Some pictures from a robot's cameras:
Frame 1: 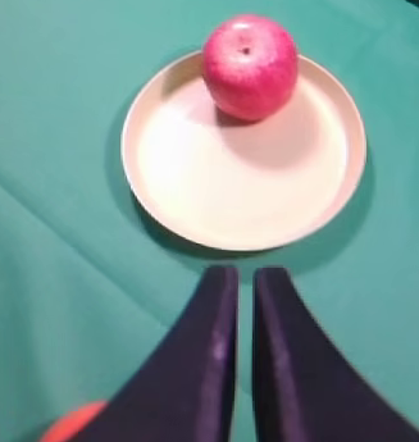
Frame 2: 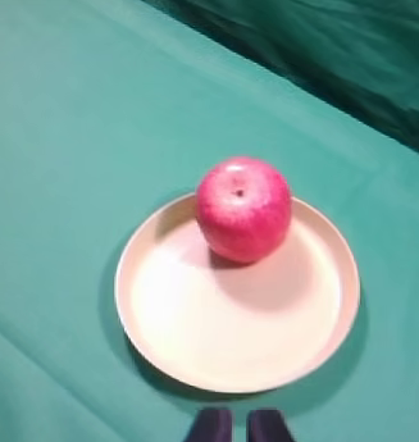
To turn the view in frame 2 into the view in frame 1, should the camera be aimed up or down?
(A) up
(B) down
B
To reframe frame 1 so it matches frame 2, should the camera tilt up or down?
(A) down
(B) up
B
